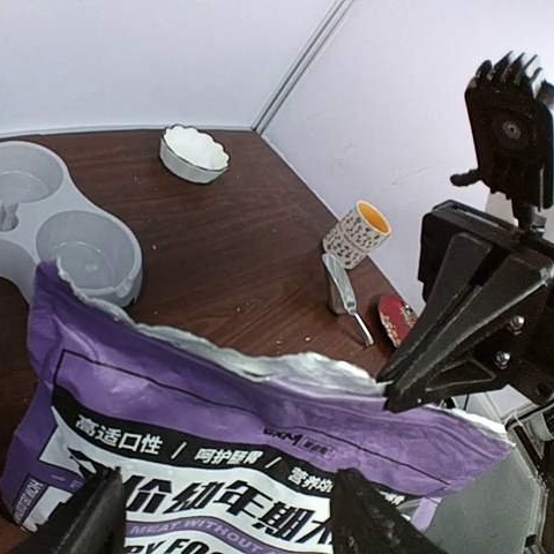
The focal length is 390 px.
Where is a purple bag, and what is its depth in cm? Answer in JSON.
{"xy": [229, 443], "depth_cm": 14.9}
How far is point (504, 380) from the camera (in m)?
0.144
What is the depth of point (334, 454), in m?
0.163
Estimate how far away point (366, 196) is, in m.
0.886
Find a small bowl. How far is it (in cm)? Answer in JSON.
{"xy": [193, 156], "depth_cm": 71.3}
